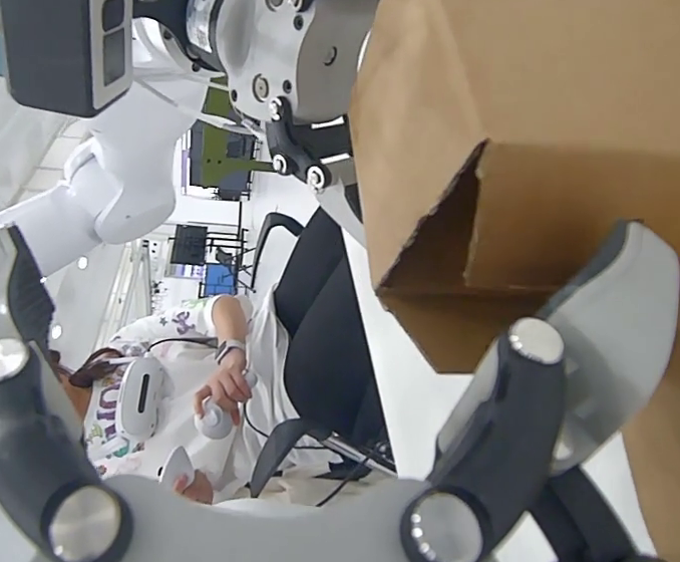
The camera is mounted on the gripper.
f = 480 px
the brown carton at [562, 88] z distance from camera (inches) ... 4
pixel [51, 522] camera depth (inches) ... 2
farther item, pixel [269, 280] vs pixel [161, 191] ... pixel [269, 280]
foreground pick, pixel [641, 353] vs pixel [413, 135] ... pixel [641, 353]
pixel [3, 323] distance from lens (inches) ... 3
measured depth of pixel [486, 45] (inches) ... 4
